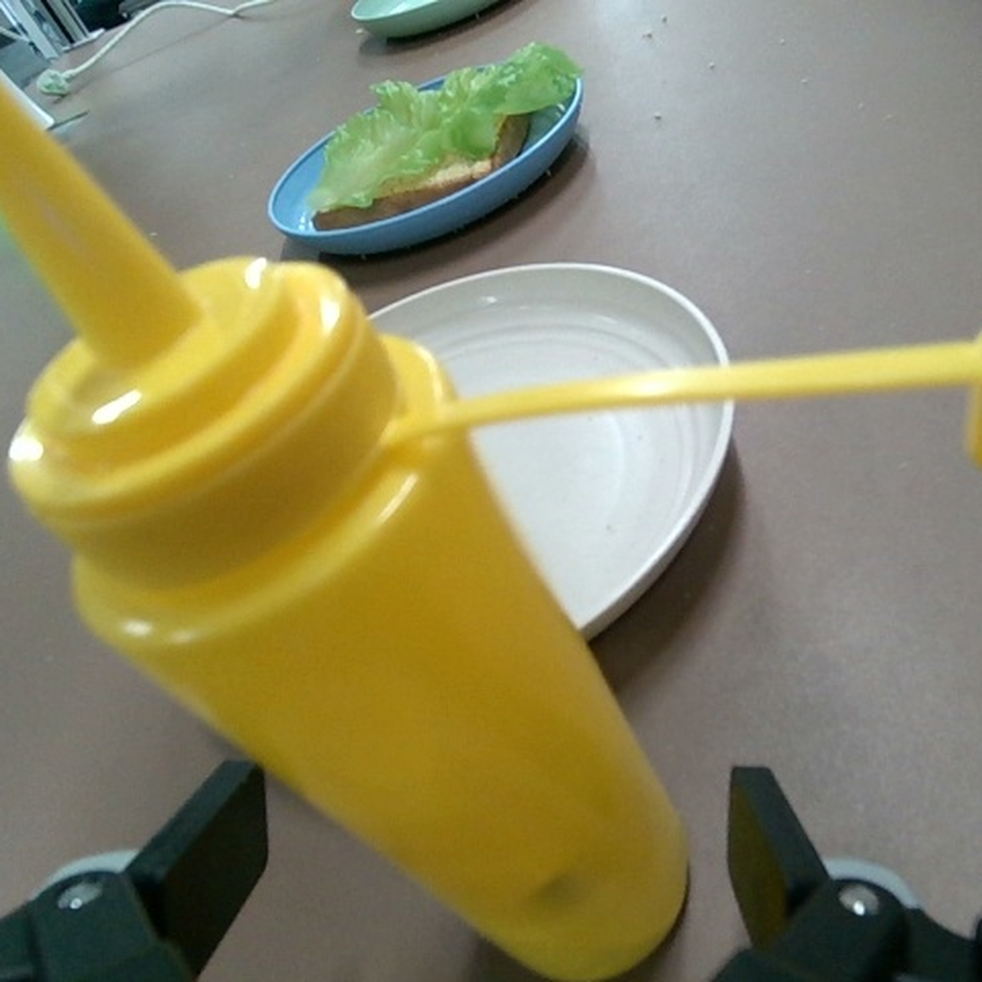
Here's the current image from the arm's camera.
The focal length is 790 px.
- Suppose both were swapped for identical balls at the same spots. Which ball would appear tinier, the yellow plastic squeeze bottle @ x=328, y=584 or the lettuce @ x=414, y=134?
= the lettuce
- Which side of the lettuce @ x=414, y=134 is its near side to the gripper, right or left, as the camera sees it?
= right
- If this photo were converted to a disparity image with closer points shown lighter, which would be darker, the lettuce @ x=414, y=134 or the yellow plastic squeeze bottle @ x=328, y=584?
= the lettuce
- With scissors working down from the picture's top, which of the lettuce @ x=414, y=134 or the yellow plastic squeeze bottle @ x=328, y=584 do they reach first?
= the lettuce
